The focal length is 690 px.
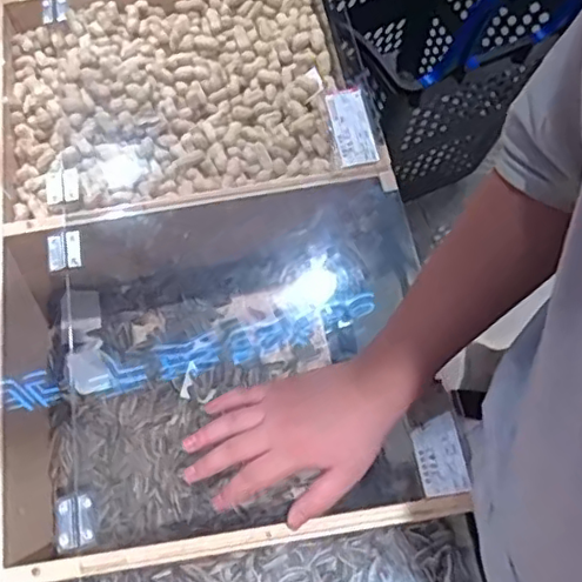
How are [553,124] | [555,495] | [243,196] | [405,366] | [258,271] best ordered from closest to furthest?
[555,495] < [553,124] < [405,366] < [243,196] < [258,271]

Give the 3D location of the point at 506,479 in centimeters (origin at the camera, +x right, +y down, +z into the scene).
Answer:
(14.6, 12.8, 48.9)

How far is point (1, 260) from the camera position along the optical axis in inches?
26.57

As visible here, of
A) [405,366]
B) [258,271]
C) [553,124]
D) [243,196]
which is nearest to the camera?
[553,124]

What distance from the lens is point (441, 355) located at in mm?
560

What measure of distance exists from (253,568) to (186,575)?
2.31 inches

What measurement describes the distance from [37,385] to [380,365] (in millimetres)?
398

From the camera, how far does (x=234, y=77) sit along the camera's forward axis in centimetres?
85.1

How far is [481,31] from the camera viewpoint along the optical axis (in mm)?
1035

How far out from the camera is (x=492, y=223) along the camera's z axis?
51.3 cm

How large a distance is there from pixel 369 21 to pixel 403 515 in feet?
4.52

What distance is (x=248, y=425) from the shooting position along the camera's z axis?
22.75 inches

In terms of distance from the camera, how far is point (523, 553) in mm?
467

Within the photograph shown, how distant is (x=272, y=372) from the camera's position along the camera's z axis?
0.79m

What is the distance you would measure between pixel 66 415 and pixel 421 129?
92.7 centimetres

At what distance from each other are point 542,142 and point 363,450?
27.0 centimetres

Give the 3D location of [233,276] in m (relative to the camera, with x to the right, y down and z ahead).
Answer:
(-0.070, -0.017, 0.825)

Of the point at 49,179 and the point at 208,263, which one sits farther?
the point at 208,263

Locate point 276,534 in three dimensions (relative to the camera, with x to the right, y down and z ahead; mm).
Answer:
(-13, 200, 582)

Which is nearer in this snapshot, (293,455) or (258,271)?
(293,455)

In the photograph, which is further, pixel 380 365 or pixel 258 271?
pixel 258 271

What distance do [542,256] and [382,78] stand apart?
76.7 cm

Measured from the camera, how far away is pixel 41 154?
0.75 meters
